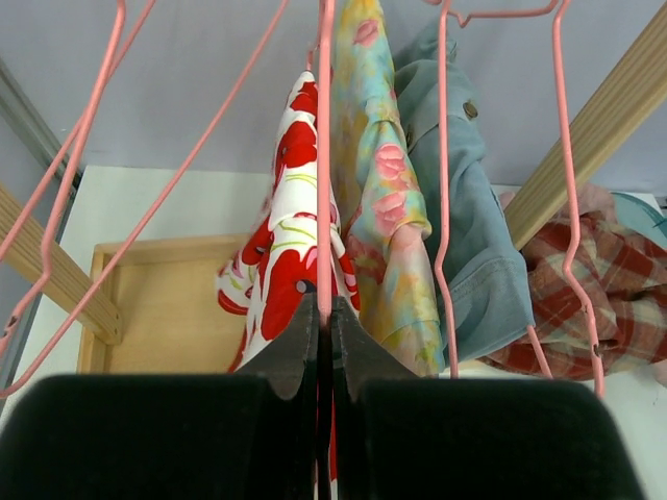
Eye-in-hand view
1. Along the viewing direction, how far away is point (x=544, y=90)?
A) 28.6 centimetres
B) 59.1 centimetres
B
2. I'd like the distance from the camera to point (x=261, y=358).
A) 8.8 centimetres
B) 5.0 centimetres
A
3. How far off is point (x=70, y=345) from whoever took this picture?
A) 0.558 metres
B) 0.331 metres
A
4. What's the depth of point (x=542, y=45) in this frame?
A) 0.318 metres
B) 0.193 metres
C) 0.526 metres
C
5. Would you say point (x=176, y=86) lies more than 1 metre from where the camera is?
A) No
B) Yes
A
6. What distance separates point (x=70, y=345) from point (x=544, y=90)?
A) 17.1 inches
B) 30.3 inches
B
